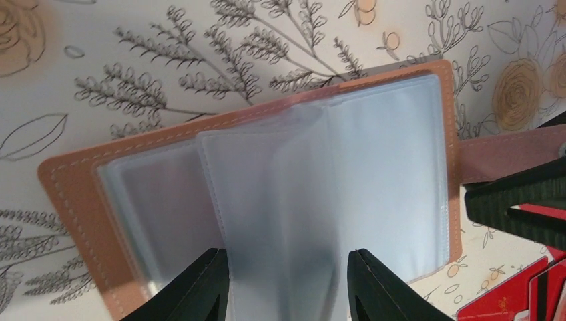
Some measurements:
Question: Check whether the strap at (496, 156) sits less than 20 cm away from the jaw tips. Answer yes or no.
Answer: yes

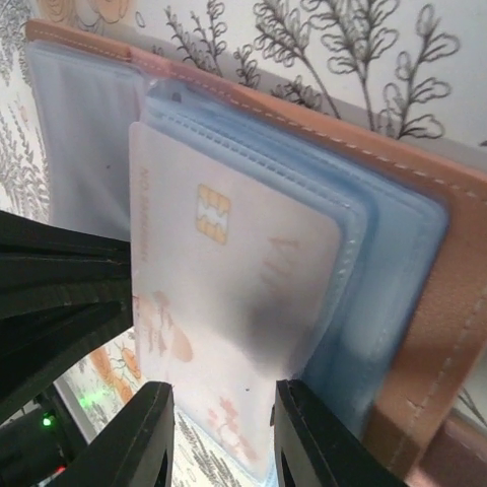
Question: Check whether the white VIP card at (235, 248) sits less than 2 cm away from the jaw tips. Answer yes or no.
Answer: no

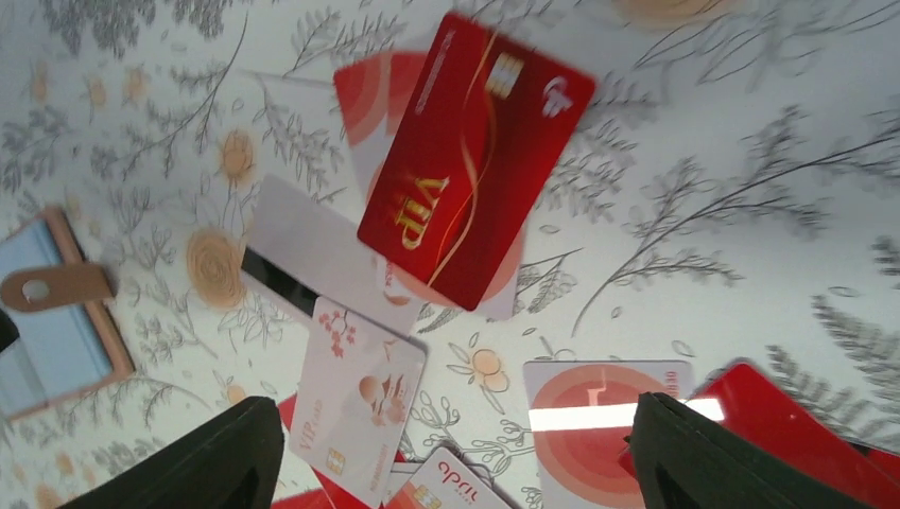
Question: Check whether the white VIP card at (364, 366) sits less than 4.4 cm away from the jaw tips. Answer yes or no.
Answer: no

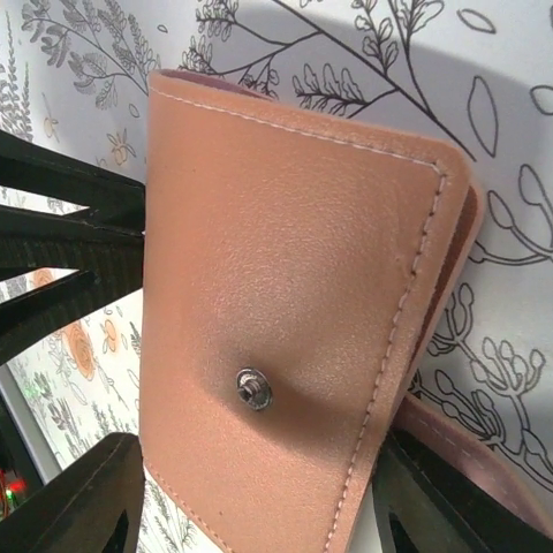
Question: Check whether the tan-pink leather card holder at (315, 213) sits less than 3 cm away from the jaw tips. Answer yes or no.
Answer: no

